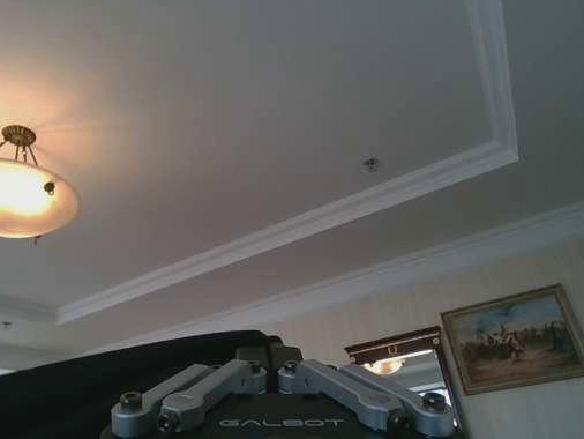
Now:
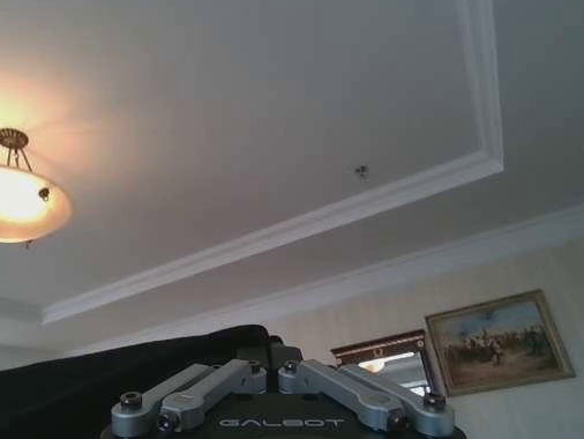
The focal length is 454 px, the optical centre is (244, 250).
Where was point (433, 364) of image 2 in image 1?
[449, 362]
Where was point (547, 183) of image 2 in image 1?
[565, 173]
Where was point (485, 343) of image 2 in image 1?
[503, 340]
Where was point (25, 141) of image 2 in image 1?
[33, 138]
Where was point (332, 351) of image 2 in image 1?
[346, 349]
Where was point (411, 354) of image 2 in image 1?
[428, 351]
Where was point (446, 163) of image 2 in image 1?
[458, 154]
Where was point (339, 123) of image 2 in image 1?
[346, 113]
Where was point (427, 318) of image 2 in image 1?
[443, 314]
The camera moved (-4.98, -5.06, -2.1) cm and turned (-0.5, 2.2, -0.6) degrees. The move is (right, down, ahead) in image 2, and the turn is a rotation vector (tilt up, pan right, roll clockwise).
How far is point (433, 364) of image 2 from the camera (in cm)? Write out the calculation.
In image 1: (449, 362)
Lens distortion: small
Without the rotation = (449, 362) rotated by (0.5, -2.2, 0.6) degrees = (427, 358)
Disparity in x = 427 − 433 = -6 px, too small to triangulate
Depth ≈ 335.0 cm
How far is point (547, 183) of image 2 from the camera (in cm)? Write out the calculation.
In image 1: (565, 173)
Lens distortion: small
Without the rotation = (565, 173) rotated by (0.5, -2.2, 0.6) degrees = (541, 174)
Disparity in y = 174 − 183 = -9 px, too small to triangulate
Depth ≈ 279.6 cm
